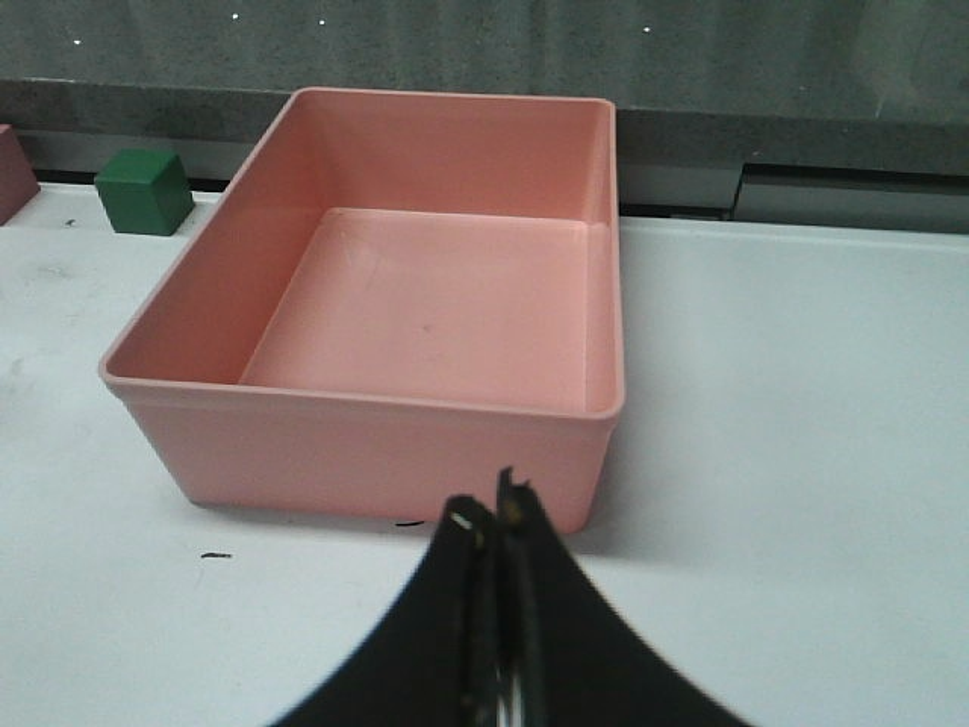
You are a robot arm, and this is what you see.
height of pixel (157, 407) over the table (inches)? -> 3.4 inches
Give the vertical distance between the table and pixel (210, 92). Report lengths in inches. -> 3.6 inches
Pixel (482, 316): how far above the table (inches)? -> 0.0 inches
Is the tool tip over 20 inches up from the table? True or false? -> False
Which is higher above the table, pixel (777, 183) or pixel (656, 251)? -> Pixel (777, 183)
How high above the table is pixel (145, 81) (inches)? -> 3.7 inches
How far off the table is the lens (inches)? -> 13.4 inches
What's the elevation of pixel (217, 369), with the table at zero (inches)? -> 1.1 inches
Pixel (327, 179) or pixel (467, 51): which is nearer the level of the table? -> Pixel (327, 179)
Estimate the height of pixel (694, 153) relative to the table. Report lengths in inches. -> 2.4 inches
